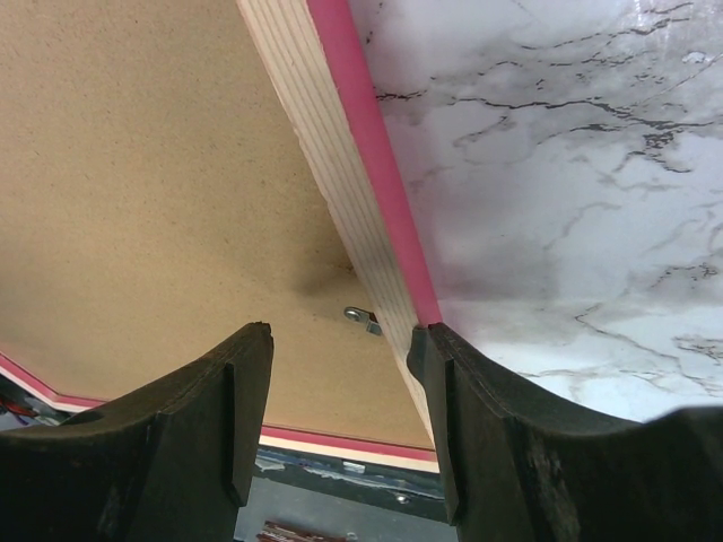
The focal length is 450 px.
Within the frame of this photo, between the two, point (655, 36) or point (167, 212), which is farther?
point (167, 212)

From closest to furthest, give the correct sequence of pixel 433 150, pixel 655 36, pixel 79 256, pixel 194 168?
1. pixel 655 36
2. pixel 433 150
3. pixel 194 168
4. pixel 79 256

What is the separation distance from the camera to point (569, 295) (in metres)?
0.141

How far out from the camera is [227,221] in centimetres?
15.0

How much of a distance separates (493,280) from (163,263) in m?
0.126

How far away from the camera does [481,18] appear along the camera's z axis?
0.091 metres

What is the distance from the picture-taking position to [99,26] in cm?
11.2

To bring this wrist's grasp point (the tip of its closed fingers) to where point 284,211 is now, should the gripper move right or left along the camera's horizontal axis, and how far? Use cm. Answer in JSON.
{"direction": "left", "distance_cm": 1.9}

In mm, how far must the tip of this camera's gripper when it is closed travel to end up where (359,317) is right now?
18

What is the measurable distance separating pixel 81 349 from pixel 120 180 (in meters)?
0.159

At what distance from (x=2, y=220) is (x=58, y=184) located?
50 millimetres

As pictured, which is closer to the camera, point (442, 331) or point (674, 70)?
point (674, 70)

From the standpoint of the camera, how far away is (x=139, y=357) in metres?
0.245

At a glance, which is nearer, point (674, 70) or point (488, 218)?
point (674, 70)

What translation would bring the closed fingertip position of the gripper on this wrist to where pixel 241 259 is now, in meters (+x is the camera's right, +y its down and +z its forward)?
(-0.039, -0.025, 0.012)

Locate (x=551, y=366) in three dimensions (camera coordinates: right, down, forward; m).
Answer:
(0.072, 0.036, 0.170)

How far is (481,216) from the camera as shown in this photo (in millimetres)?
127

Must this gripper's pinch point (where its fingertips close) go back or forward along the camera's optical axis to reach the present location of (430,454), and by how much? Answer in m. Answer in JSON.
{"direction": "forward", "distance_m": 0.075}

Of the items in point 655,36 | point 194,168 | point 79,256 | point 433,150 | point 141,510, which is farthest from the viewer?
point 79,256

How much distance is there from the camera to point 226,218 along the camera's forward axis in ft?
0.488

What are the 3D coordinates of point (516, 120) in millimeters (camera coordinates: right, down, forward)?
(36, -36, 105)

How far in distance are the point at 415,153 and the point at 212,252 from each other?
3.39 inches

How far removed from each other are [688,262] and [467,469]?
87 millimetres

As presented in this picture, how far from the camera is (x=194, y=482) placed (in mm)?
80

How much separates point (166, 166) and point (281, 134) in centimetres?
4.4

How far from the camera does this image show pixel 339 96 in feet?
0.331

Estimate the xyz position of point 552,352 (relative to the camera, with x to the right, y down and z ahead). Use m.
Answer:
(0.070, 0.030, 0.164)
